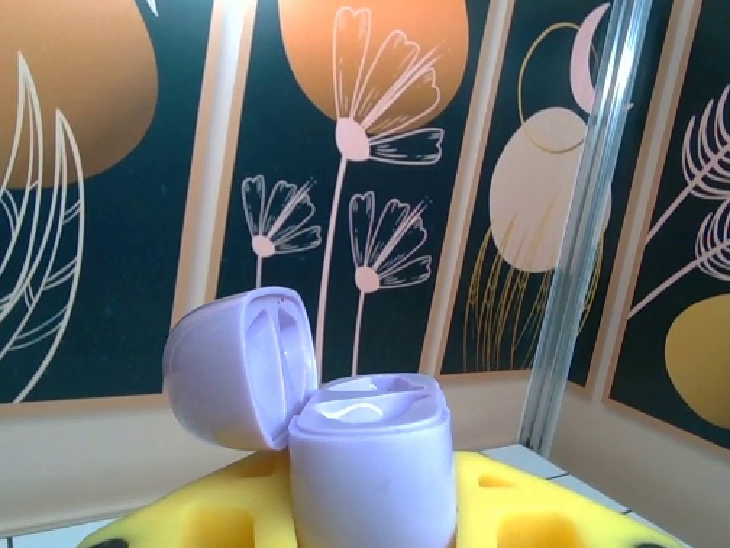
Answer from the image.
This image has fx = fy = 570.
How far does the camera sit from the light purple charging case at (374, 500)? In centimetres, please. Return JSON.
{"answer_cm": 6.4}
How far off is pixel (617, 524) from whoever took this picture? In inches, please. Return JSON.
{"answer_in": 2.6}
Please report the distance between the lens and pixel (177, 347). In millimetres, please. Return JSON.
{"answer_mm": 77}
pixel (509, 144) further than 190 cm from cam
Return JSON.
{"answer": false}
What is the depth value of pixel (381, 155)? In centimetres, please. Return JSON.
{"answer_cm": 69.0}
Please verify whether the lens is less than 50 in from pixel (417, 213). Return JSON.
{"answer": true}
